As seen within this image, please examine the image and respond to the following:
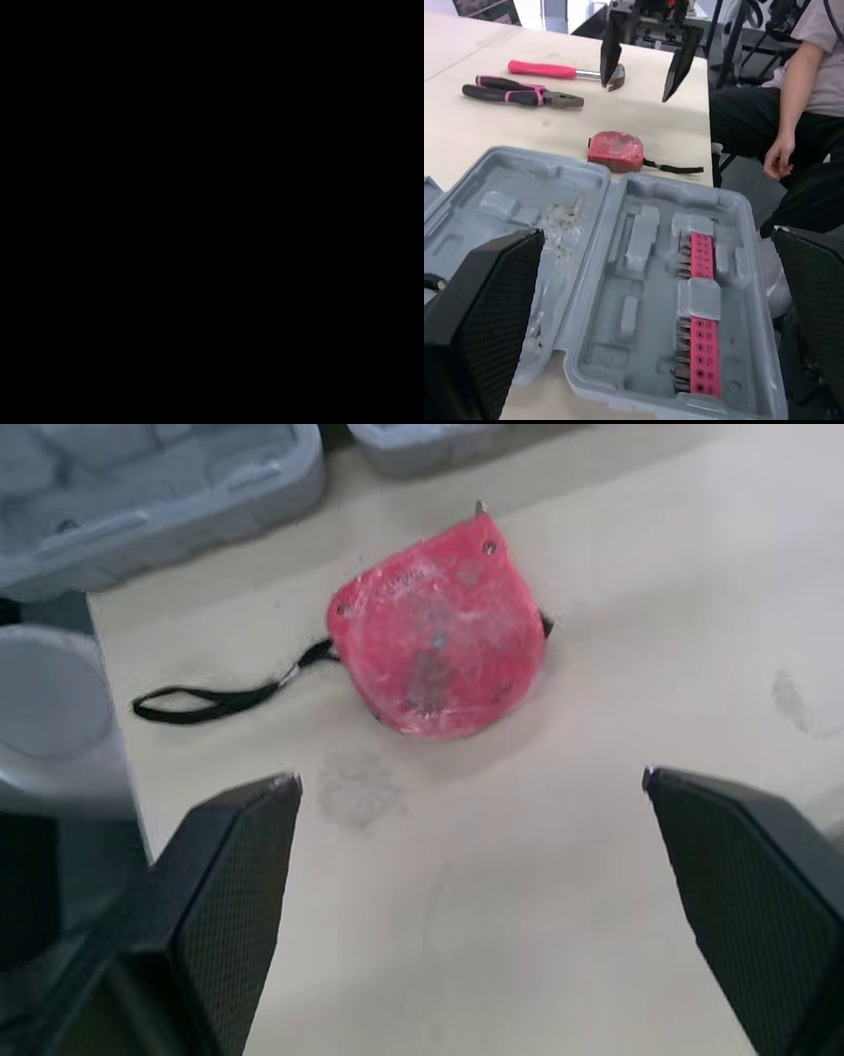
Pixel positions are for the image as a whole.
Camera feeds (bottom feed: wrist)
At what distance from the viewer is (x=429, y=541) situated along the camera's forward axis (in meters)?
0.16

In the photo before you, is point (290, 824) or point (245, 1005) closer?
point (245, 1005)

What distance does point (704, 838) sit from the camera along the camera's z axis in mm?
81

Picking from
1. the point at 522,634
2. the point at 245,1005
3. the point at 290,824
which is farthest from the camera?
the point at 522,634

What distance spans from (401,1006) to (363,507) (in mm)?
159

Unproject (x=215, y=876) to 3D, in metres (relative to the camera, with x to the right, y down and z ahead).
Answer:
(-0.025, 0.016, 0.063)

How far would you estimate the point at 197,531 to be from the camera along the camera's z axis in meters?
0.15

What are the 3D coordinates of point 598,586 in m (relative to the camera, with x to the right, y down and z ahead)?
(0.056, -0.050, 0.169)

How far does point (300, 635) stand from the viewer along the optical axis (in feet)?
0.56

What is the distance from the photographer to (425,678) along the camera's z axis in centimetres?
15.1

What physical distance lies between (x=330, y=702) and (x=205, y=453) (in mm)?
91

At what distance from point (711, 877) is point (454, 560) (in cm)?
11.1

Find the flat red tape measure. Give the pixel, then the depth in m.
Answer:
[435,641], 0.152 m

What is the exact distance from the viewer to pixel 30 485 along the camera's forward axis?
0.554 ft

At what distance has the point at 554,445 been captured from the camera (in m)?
0.17

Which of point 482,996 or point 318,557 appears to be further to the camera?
point 318,557

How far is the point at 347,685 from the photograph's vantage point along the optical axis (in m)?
0.17
